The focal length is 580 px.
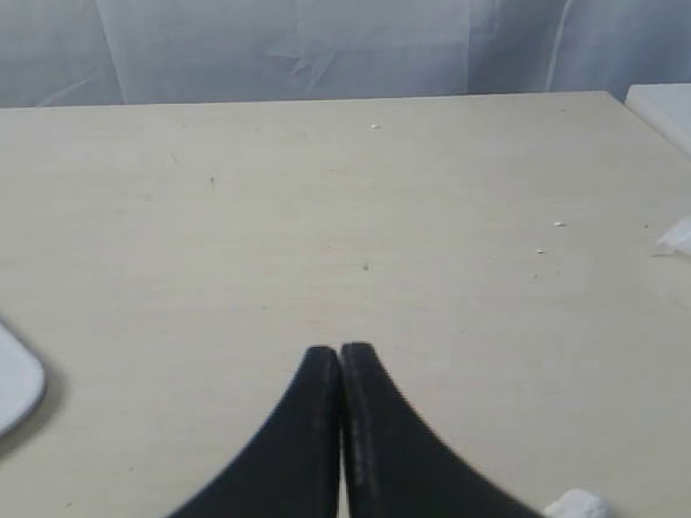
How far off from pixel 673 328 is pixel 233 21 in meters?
0.635

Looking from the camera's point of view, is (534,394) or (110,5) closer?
(534,394)

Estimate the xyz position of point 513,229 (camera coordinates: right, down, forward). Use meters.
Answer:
(0.129, -0.023, 0.452)

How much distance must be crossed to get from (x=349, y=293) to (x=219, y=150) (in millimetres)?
240

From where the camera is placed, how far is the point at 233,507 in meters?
0.066

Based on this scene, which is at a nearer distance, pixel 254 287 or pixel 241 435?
pixel 241 435

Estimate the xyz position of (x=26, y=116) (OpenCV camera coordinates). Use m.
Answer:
(-0.339, -0.152, 0.612)

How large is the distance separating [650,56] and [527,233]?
0.513m

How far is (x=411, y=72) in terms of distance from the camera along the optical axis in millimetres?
795

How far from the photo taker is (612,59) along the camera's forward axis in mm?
799

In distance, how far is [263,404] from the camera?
320 millimetres

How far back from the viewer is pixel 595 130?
23.37 inches

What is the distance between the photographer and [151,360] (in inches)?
13.54

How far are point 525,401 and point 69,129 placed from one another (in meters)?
0.509

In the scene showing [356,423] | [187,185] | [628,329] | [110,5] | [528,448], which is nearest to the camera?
[356,423]

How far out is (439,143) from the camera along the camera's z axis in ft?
1.872

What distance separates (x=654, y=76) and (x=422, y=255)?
1.951 ft

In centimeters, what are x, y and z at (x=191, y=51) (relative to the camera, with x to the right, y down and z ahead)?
(-21.0, -28.5, 78.6)

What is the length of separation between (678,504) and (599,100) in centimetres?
49.3

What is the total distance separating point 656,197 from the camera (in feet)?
1.611

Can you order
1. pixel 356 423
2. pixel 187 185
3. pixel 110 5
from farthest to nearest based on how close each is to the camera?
pixel 110 5, pixel 187 185, pixel 356 423

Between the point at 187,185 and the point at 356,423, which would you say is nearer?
the point at 356,423

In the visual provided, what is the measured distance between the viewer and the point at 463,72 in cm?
79.7
